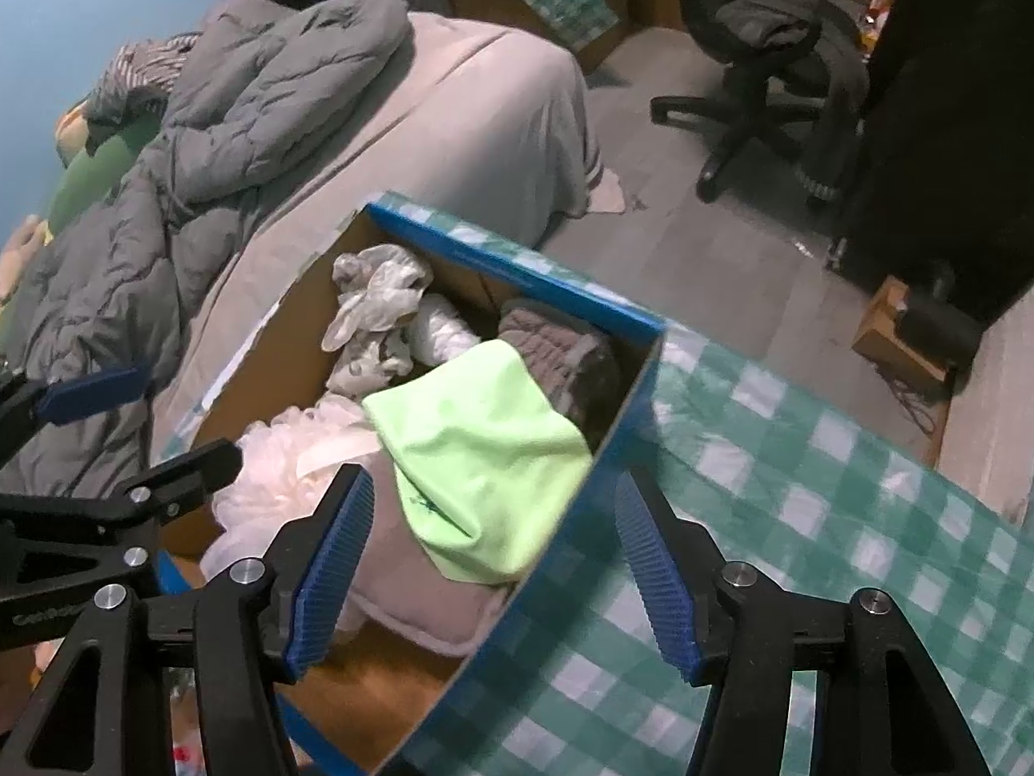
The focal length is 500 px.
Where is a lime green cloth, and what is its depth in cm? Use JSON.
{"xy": [490, 469], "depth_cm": 25.5}
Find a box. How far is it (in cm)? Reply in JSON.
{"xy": [356, 708], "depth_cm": 26.6}
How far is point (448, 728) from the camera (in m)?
0.28
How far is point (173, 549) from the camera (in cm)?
29.4
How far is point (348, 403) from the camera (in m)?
0.31
